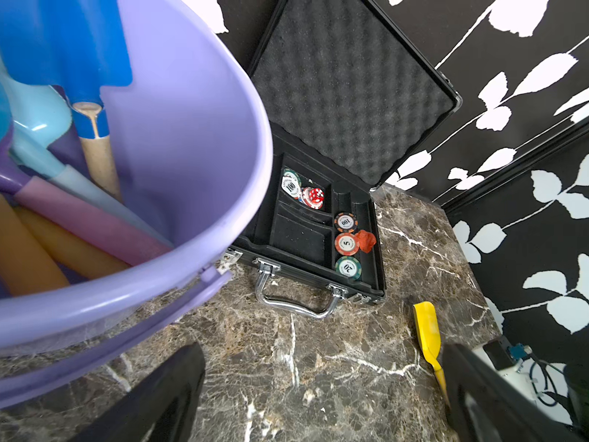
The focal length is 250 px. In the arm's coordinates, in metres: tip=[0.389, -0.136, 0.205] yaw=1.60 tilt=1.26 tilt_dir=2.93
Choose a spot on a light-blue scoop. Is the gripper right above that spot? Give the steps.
Light-blue scoop: pixel (39, 119)
Where the gripper would land: (191, 404)
Gap right in the picture: about -0.160 m
Gap up in the picture: about 0.124 m
Picture right, in the arm's axes = (cos(yaw), sin(yaw)) = (cos(1.60), sin(1.60)) = (-0.029, 1.000)
Picture up, in the arm's axes = (-sin(yaw), cos(yaw)) = (-1.000, -0.029)
Move = gap right * picture right + gap up * picture up = -0.160 * (-0.029, 1.000) + 0.124 * (-1.000, -0.029) = (-0.119, -0.164) m
Target = tip + move = (0.389, -0.136) + (-0.119, -0.164) = (0.270, -0.300) m
Distance to move = sqrt((-0.119)^2 + (-0.164)^2) = 0.203 m
Lined up (within 0.02 m)? 0.203 >= 0.02, so no
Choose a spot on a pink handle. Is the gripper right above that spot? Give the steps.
Pink handle: pixel (90, 222)
Where the gripper would land: (191, 404)
Gap right in the picture: about -0.113 m
Gap up in the picture: about 0.082 m
Picture right, in the arm's axes = (cos(yaw), sin(yaw)) = (cos(1.60), sin(1.60)) = (-0.029, 1.000)
Picture up, in the arm's axes = (-sin(yaw), cos(yaw)) = (-1.000, -0.029)
Move = gap right * picture right + gap up * picture up = -0.113 * (-0.029, 1.000) + 0.082 * (-1.000, -0.029) = (-0.079, -0.115) m
Target = tip + move = (0.389, -0.136) + (-0.079, -0.115) = (0.310, -0.251) m
Distance to move = sqrt((-0.079)^2 + (-0.115)^2) = 0.140 m
Lined up (within 0.02 m)? 0.140 >= 0.02, so no
